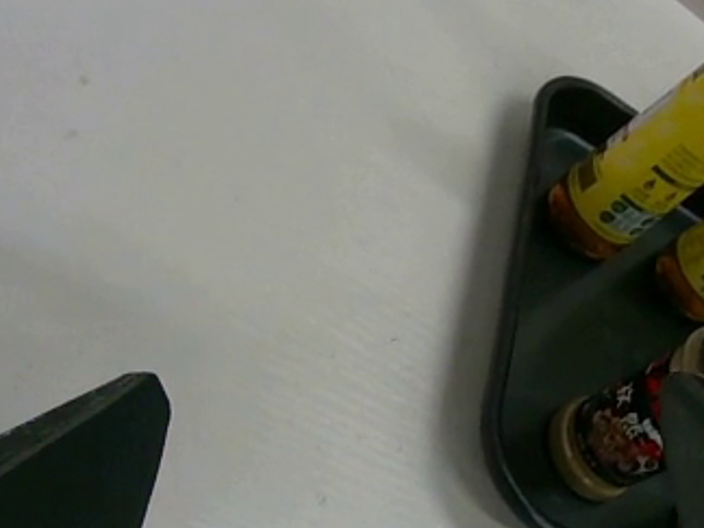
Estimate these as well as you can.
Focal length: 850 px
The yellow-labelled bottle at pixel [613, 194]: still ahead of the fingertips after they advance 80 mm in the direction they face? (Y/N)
Y.
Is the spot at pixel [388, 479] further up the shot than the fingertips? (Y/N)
N.
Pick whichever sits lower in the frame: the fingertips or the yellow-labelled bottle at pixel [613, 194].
In the frame, the fingertips appear lower than the yellow-labelled bottle at pixel [613, 194].
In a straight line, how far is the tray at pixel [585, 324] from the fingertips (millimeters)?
Around 235 mm to the tray.
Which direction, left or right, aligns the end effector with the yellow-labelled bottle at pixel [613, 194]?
Right!
